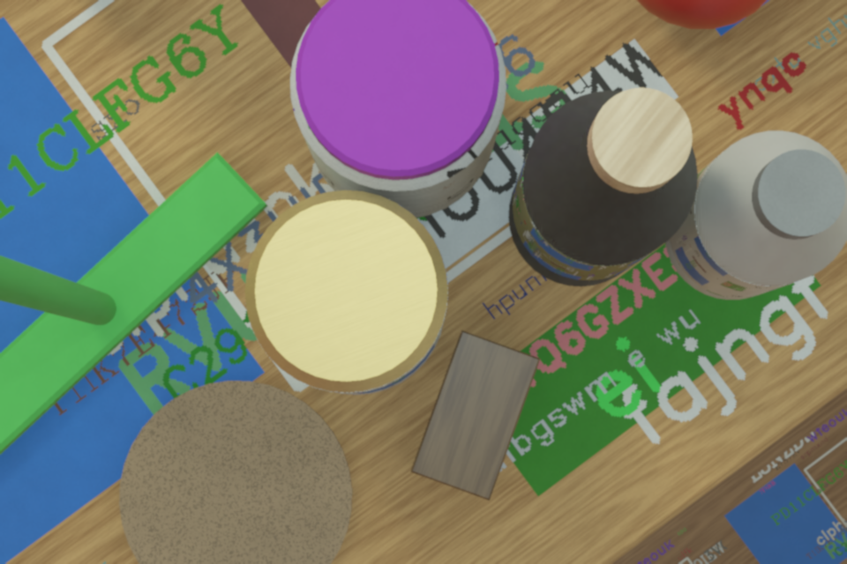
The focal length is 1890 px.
1. The jar at (400, 98) is how far from the camera in cm?
67.1
2. Find the depth of the can at (347, 293). In cm, please.
68.4
3. Estimate how far from the lens the bottle at (762, 217) is. In cm, please.
65.0
4. For this image, determine the depth of the spot at pixel (266, 241). In cm, please.
68.6
5. Depth estimate for the spot at pixel (488, 7), please. In cm, please.
80.2
